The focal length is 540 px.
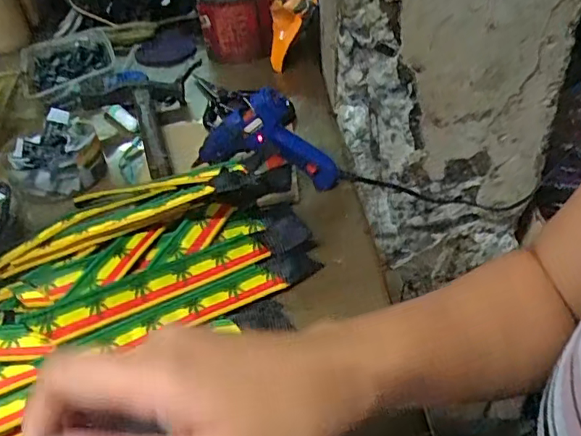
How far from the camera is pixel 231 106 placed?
2.116 ft

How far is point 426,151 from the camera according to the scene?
0.548 metres

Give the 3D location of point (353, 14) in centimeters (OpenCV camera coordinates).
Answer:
(5.5, -17.6, 46.8)

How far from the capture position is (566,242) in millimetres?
324

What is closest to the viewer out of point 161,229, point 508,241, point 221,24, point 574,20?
point 161,229

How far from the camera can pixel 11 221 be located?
0.512 meters

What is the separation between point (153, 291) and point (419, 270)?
0.373m

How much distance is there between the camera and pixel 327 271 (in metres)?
0.430

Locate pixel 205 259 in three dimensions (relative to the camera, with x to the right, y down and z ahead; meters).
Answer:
(-0.065, 0.032, 0.412)

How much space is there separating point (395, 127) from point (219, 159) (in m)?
0.180

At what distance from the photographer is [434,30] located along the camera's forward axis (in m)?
0.463

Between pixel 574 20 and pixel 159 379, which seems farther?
pixel 574 20

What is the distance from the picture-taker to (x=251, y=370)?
20.8 cm

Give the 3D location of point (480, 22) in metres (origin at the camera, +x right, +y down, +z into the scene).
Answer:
(0.163, -0.168, 0.463)

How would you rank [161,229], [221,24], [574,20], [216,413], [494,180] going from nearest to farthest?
[216,413] → [161,229] → [574,20] → [494,180] → [221,24]

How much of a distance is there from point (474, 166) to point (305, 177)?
19.0 cm

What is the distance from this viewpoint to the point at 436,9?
1.477 feet

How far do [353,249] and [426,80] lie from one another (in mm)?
174

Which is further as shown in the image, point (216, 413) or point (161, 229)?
point (161, 229)

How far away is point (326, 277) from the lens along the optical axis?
0.427m

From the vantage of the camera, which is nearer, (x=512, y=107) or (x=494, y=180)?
(x=512, y=107)

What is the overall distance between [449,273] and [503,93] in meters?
0.245

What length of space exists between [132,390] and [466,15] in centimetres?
40.8
